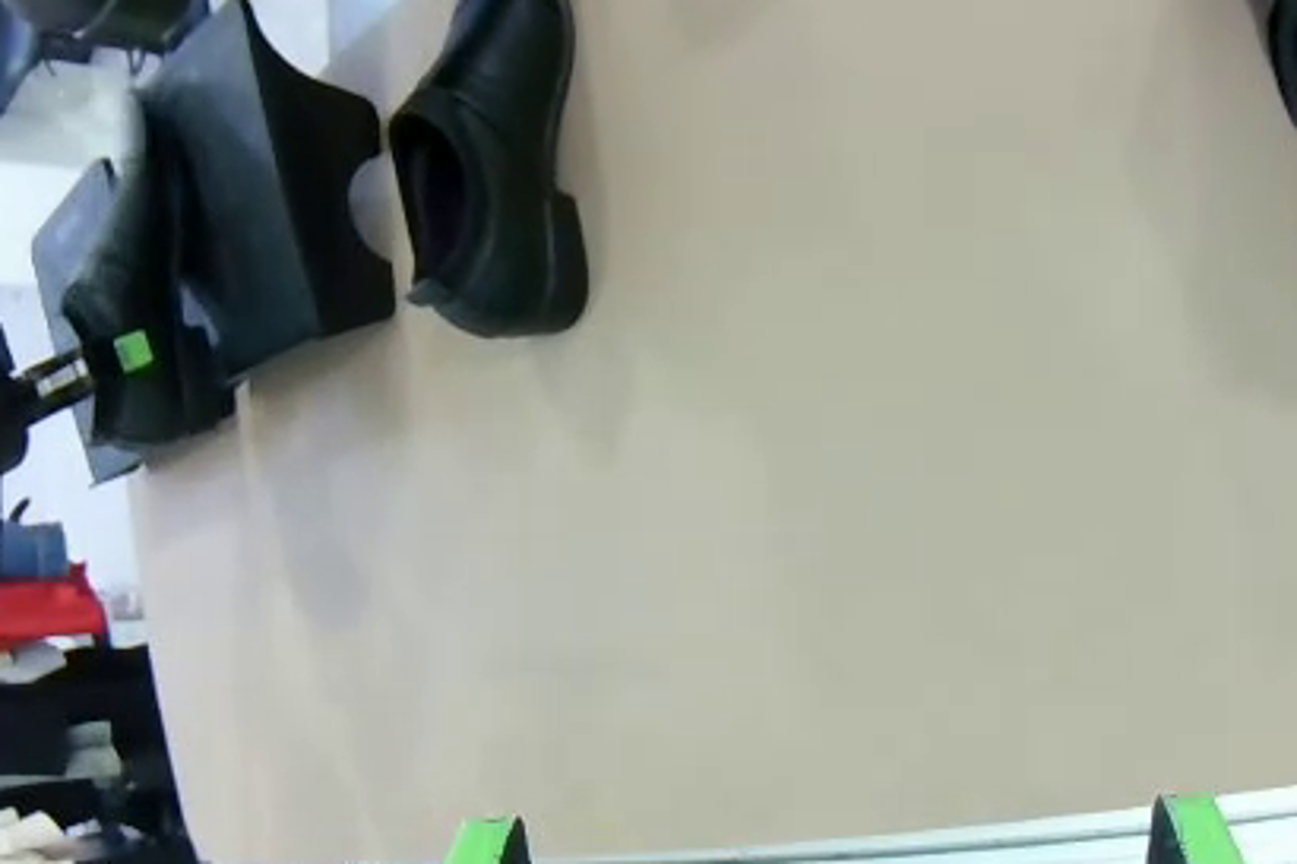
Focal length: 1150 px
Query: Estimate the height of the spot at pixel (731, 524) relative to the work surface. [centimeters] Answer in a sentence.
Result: It's 0.0cm up.
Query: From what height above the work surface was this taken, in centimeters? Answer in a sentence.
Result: The camera is at 45.1cm.
